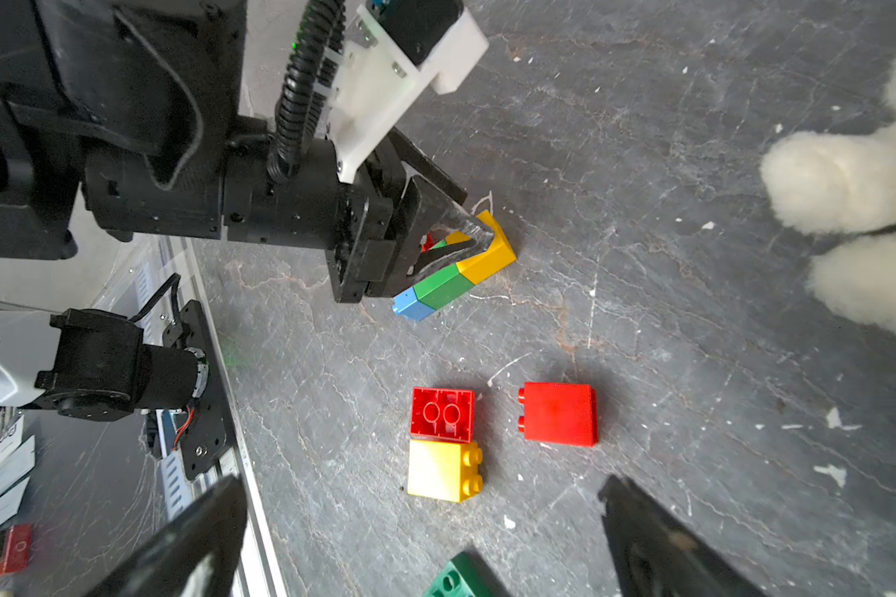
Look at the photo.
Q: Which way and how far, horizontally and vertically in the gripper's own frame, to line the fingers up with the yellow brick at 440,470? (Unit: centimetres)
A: right 0.5; down 12.4
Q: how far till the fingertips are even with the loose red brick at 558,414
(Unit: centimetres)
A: 10.2
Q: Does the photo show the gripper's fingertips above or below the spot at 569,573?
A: above
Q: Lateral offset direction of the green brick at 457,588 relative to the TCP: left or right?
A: right
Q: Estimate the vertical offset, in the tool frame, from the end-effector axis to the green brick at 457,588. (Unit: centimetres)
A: down 17.3
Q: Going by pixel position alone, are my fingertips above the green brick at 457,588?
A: yes
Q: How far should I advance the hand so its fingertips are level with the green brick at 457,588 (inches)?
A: 2.6
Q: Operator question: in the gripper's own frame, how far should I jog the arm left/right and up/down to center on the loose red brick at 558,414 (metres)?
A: right 0.073; down 0.076
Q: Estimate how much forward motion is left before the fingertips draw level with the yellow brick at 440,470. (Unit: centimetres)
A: 10.5
